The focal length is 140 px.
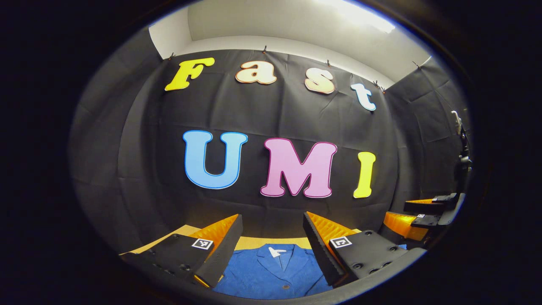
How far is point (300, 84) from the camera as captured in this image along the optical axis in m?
0.67

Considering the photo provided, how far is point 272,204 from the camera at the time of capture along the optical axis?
63.0cm

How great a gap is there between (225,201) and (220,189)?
80 mm

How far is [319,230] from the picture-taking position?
0.09 meters

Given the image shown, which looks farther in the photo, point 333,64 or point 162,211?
point 333,64

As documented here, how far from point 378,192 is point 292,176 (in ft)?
1.95

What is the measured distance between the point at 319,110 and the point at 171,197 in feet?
3.34

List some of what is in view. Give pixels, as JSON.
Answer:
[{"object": "garment", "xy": [272, 273]}]

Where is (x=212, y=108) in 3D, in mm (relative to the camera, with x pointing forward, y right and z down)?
(605, -296, -267)

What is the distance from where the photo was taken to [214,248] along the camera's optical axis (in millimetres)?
64

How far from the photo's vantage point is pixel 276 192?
620mm

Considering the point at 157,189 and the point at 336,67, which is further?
the point at 336,67

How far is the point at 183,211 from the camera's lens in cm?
62.1

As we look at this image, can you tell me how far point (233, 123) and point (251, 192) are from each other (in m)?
0.39

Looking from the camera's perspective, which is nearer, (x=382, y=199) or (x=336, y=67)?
(x=382, y=199)

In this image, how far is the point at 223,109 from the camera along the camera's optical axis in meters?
0.62

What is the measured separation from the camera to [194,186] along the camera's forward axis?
2.001 ft

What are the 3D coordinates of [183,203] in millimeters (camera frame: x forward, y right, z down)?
(620, -509, 322)
